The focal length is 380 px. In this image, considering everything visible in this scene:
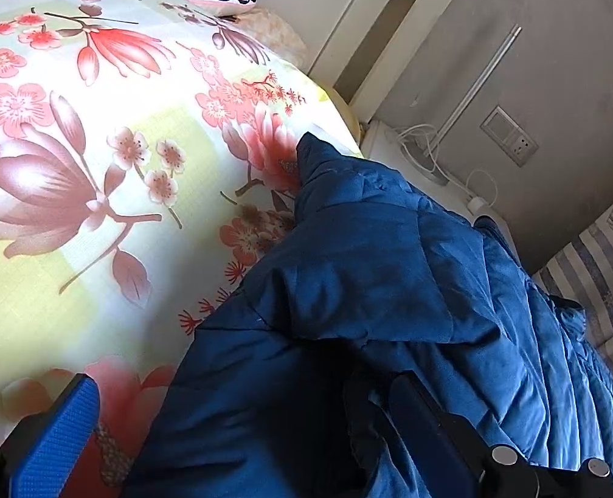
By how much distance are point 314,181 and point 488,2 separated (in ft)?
2.97

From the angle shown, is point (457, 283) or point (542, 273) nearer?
point (457, 283)

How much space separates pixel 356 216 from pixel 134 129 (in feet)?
0.35

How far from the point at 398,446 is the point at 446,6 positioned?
943 millimetres

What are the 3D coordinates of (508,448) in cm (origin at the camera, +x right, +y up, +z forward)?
(5.0, -4.5, 7.1)

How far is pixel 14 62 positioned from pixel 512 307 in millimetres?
262

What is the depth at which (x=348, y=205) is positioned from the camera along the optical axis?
171 millimetres

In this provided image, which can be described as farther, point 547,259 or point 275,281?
point 547,259

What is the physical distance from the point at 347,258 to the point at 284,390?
0.05 m

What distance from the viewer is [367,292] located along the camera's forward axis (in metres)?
0.13

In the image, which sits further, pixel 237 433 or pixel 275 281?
pixel 275 281

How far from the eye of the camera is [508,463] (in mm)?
66

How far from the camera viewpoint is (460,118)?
908 millimetres

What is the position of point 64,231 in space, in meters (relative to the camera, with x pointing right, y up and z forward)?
(-0.084, 0.007, 0.112)

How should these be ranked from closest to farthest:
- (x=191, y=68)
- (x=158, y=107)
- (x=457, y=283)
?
(x=457, y=283) → (x=158, y=107) → (x=191, y=68)

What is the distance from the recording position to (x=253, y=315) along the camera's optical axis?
12.6 centimetres

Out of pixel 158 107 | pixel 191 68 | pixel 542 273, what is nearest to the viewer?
pixel 158 107

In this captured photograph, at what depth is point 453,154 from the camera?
964 mm

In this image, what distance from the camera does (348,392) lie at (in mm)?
115

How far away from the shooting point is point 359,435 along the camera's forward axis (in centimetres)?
10.2

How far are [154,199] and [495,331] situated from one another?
14.7 centimetres

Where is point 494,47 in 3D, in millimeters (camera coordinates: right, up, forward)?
(498, 511, 772)

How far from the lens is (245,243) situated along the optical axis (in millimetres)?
187
